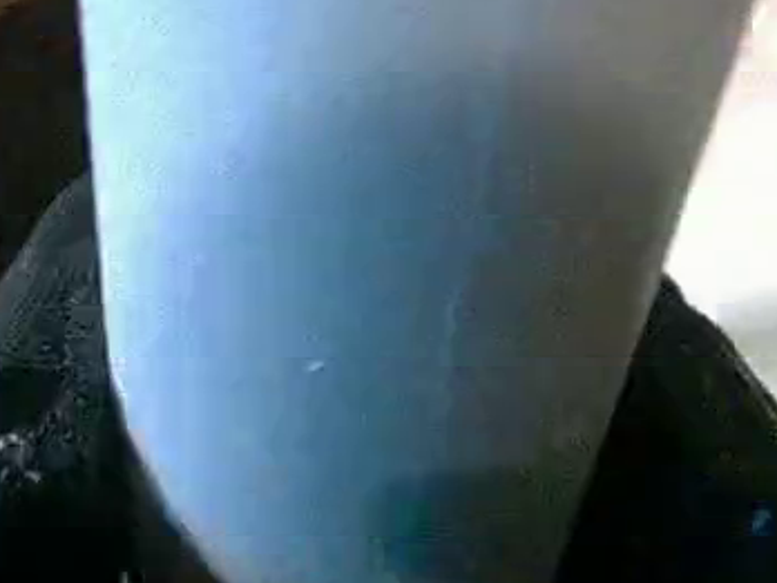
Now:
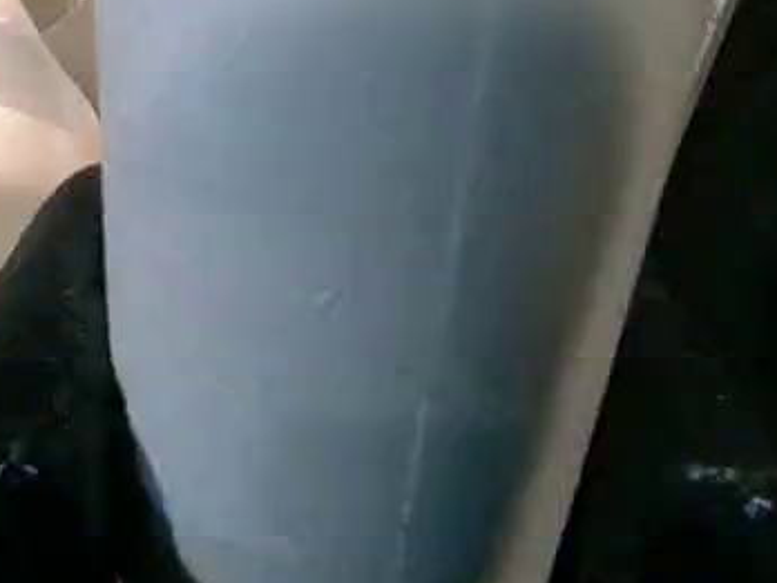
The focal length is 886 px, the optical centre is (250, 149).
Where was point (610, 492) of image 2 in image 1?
on the gripper
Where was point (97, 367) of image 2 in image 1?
on the gripper
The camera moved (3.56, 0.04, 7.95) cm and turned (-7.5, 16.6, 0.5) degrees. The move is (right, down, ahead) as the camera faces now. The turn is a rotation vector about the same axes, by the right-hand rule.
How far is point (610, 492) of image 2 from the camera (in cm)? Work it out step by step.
Same point in image 1: it moves with the camera, so can't triangulate
Depth by eye ~ 6.7 cm
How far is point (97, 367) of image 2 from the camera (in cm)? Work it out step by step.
Same point in image 1: it moves with the camera, so can't triangulate
Depth by eye ~ 6.9 cm
